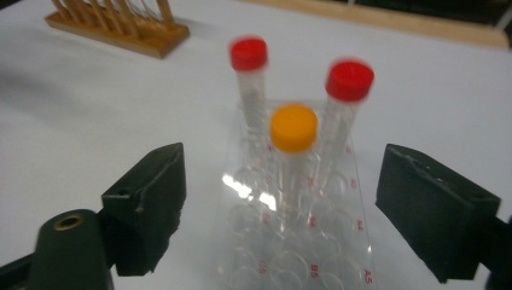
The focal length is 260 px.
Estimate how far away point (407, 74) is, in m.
0.31
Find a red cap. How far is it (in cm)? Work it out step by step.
Position in the image: (350, 75)
Edges: (330, 74), (370, 87)
Span in pixels = sqrt((370 - 330)**2 + (87 - 74)**2) = 42 px
Real span ~ 1.9 cm
Distance = focal length * real span / span in pixels = 260 * 1.9 / 42 = 11.8 cm
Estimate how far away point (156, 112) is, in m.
0.29
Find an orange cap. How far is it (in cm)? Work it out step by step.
Position in the image: (294, 117)
Edges: (294, 104), (294, 152)
Span in pixels = 152 - 104 = 48 px
Real span ~ 2.1 cm
Distance = focal length * real span / span in pixels = 260 * 2.1 / 48 = 11.4 cm
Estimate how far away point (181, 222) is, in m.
0.21
